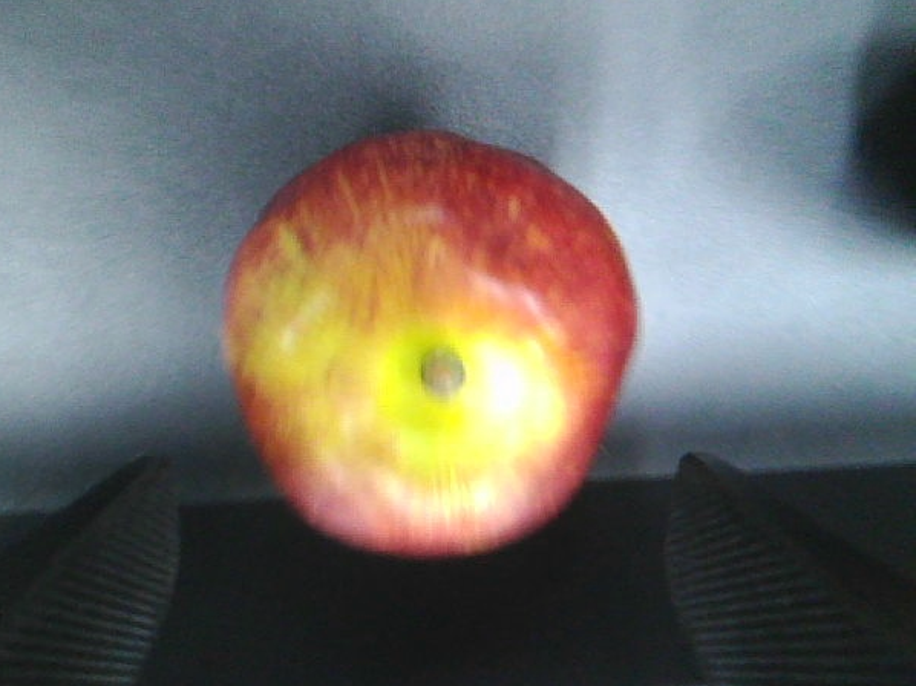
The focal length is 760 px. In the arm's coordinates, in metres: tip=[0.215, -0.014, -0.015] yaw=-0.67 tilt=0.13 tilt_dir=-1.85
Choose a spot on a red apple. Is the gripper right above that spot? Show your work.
Red apple: pixel (434, 348)
Spot straight below the gripper: (427, 516)
Offset right in the picture ~ 0.001 m
Offset up in the picture ~ 0.030 m
Picture right, in the arm's axes = (cos(yaw), sin(yaw)) = (cos(-0.67), sin(-0.67)) = (0.784, -0.621)
Picture up, in the arm's axes = (-sin(yaw), cos(yaw)) = (0.621, 0.784)
Move = offset right * picture right + offset up * picture up = 0.001 * (0.784, -0.621) + 0.030 * (0.621, 0.784) = (0.019, 0.023) m
Target = tip + move = (0.215, -0.014) + (0.019, 0.023) = (0.234, 0.009) m
Length of the move = sqrt(0.019**2 + 0.023**2) = 0.030 m
Lined up (within 0.02 m)? 0.030 >= 0.02, so no
